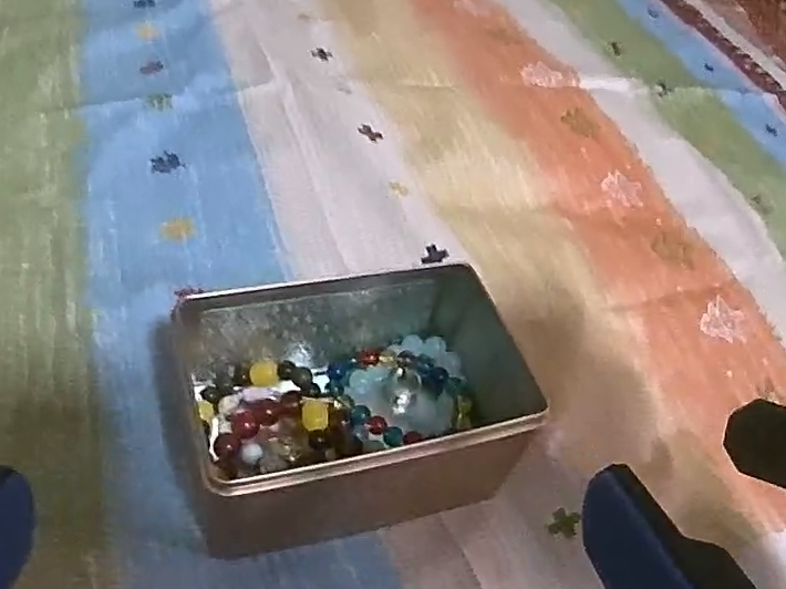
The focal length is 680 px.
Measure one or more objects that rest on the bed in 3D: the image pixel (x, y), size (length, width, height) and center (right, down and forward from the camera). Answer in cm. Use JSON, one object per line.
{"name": "rectangular metal tin", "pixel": [310, 322], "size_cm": [14.6, 10.7, 5.7], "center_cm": [-1.7, 4.8, 29.2]}

